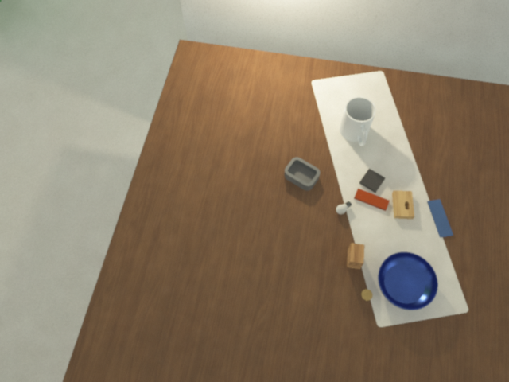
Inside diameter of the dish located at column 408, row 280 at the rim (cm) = 12.7
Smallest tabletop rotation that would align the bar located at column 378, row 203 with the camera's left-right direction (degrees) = 25
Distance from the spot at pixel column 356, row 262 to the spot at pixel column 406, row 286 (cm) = 13.1
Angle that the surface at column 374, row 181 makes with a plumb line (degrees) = 90
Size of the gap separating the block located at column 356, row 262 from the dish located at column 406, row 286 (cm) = 3.7
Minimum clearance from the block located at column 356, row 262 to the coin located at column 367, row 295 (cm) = 4.8
